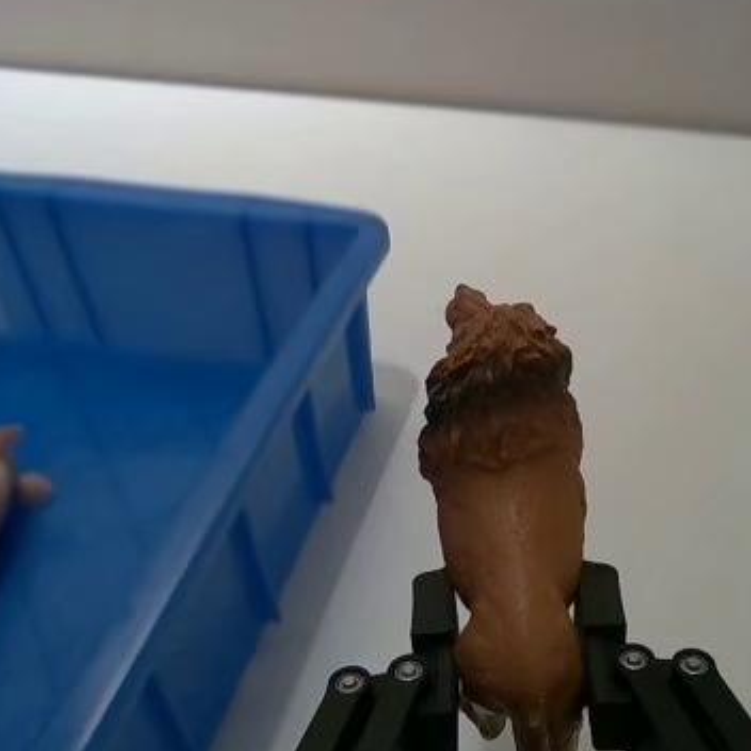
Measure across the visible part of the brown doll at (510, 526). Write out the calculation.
Actual span ≈ 2.9 cm
Edge pixels: (438, 526), (585, 526)
Apparent span = 585 - 438 = 147 px
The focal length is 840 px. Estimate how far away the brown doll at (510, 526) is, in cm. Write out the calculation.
Distance = focal length · actual span / apparent span = 840 · 2.9 / 147 = 16.6 cm
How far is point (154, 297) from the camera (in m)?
0.316
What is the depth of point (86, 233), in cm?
30.3
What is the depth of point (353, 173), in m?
0.457
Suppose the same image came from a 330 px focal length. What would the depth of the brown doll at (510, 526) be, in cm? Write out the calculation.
Distance = focal length · actual span / apparent span = 330 · 2.9 / 147 = 6.5 cm
